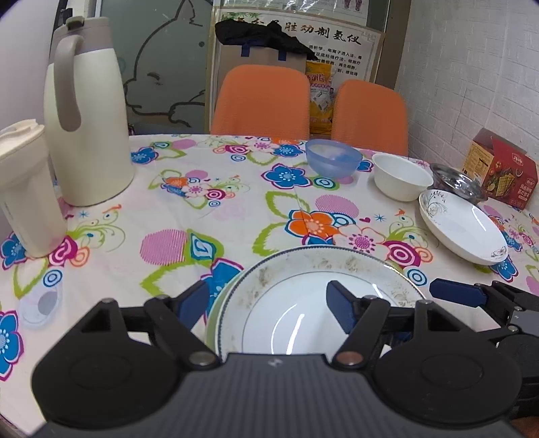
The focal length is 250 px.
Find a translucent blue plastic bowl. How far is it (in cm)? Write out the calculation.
Position in the image: (334, 166)
Edge pixels: (306, 156), (360, 162)
Apparent size = sqrt((360 - 306)^2 + (162 - 156)^2) = 54 px
Real size: about 8.7 cm
Depth = focal length * real size / apparent size = 250 * 8.7 / 54 = 40.3 cm
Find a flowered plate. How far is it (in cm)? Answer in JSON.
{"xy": [276, 311], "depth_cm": 19.1}
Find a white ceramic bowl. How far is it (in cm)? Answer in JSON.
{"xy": [405, 184], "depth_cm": 34.6}
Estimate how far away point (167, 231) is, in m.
0.265
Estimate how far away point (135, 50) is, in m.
1.036
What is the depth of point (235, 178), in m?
0.376
